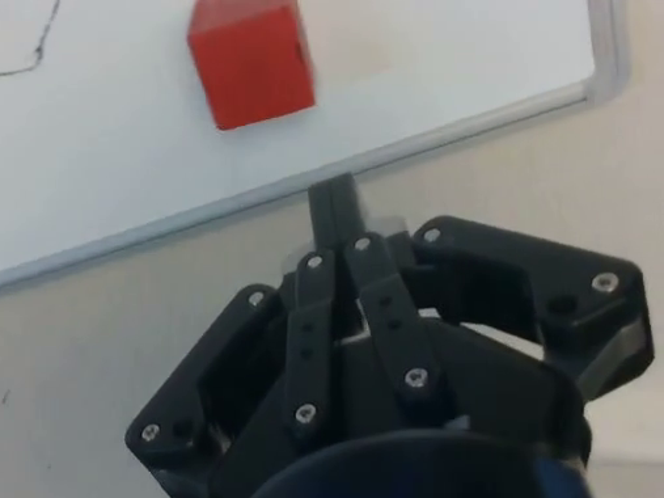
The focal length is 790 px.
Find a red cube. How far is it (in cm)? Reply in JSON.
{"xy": [249, 46], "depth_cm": 35.6}
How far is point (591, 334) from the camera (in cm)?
14.9
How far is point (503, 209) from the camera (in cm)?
46.9
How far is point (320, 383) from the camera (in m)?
0.146
